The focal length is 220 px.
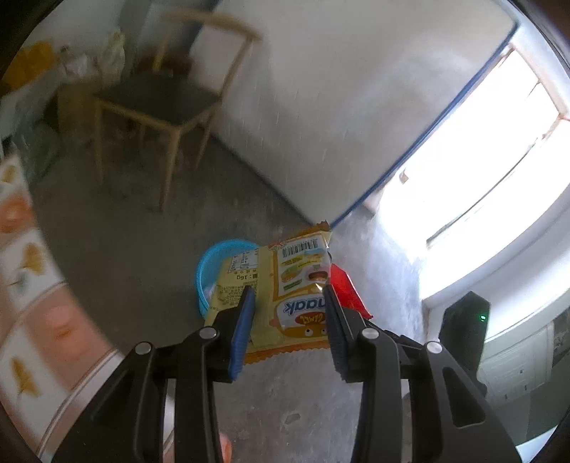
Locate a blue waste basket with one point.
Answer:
(217, 260)

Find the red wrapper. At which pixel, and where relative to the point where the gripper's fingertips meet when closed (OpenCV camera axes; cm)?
[347, 290], offset (7.2, 2.5, 11.0)

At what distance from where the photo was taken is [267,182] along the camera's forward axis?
47.21 inches

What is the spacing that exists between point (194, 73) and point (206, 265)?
4.183ft

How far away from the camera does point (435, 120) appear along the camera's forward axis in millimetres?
670

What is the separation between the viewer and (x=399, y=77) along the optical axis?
64.7 cm

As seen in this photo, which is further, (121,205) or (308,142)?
(308,142)

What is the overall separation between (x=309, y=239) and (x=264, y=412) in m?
0.697

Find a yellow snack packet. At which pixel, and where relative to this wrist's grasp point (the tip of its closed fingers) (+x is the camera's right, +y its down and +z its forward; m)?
(281, 285), offset (-0.002, -0.007, -0.001)

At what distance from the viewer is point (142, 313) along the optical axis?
54.9 cm

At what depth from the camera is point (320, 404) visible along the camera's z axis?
649 millimetres

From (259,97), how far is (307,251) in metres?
1.093

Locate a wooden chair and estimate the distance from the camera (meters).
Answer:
[160, 103], 0.496 meters

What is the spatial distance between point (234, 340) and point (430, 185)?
2.903m

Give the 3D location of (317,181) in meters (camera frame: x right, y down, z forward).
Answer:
(0.161, -0.290, 1.063)

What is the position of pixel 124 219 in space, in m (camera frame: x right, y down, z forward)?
(-0.611, -0.075, 0.668)

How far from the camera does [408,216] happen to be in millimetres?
2198

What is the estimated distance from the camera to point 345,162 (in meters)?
0.952

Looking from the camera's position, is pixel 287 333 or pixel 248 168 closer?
pixel 287 333

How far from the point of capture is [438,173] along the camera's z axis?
6.833ft

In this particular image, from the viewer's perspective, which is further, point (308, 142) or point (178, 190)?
point (308, 142)
